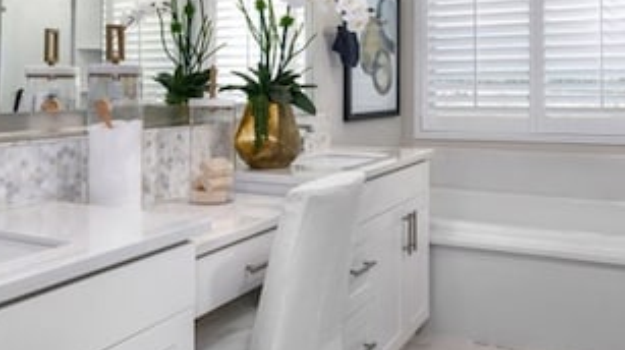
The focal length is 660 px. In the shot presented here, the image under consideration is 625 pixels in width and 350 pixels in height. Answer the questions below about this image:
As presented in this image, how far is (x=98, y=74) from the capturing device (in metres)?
1.88

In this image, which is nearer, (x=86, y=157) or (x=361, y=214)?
(x=86, y=157)

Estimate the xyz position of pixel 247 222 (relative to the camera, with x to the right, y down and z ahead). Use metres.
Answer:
(-0.16, 0.12, 1.66)

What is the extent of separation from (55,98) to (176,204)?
438 mm

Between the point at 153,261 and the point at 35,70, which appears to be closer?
the point at 153,261

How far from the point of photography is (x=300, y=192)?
1472 millimetres

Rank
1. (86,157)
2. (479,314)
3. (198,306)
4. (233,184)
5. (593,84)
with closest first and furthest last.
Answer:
(198,306) → (86,157) → (233,184) → (479,314) → (593,84)

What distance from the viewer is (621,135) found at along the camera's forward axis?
12.1ft

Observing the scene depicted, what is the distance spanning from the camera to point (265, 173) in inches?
87.1

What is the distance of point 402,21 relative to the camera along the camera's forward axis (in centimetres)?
417

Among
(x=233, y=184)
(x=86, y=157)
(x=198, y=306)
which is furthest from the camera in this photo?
(x=233, y=184)

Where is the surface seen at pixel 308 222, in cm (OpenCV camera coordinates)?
(-1, 11, 148)

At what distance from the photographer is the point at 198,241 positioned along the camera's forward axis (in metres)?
1.44

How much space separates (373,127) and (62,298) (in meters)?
2.93

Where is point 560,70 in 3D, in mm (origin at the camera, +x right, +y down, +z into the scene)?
(1442, -611, 3790)

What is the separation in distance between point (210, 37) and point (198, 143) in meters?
0.37

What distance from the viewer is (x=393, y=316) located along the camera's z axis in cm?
258

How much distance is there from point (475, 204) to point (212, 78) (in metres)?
2.19

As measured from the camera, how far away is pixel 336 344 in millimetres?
1824

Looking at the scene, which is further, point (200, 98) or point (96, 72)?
point (200, 98)

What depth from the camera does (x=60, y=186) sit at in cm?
171

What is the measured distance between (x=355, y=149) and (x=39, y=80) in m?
1.63

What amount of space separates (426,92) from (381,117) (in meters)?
0.48
